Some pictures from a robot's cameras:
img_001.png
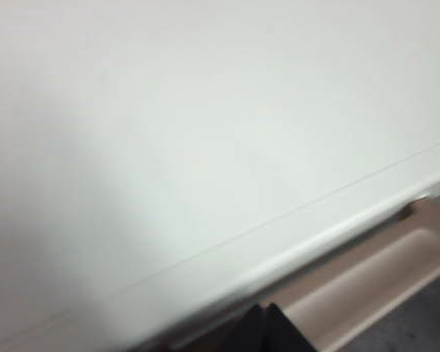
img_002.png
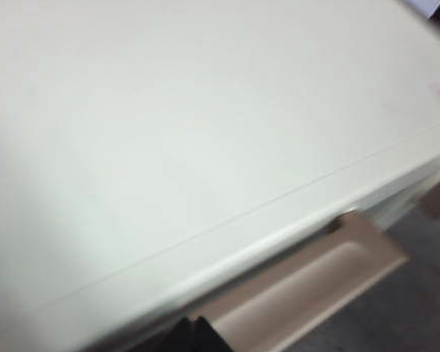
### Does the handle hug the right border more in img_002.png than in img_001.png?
No.

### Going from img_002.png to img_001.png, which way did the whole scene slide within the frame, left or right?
Right.

